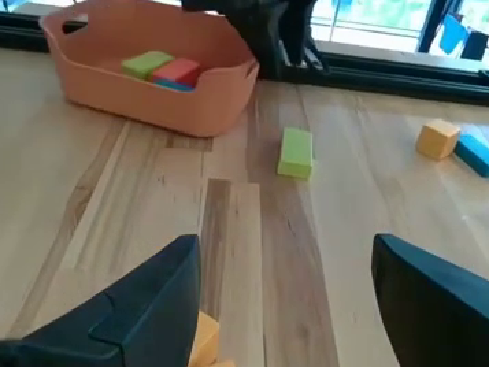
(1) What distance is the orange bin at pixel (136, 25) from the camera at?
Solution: 50.3 centimeters
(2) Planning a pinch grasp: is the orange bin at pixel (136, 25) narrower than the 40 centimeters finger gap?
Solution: yes
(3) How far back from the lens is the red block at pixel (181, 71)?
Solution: 46.8 centimeters
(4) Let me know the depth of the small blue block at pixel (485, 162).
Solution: 44.3 centimeters
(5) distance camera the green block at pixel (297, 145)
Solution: 41.8 centimeters
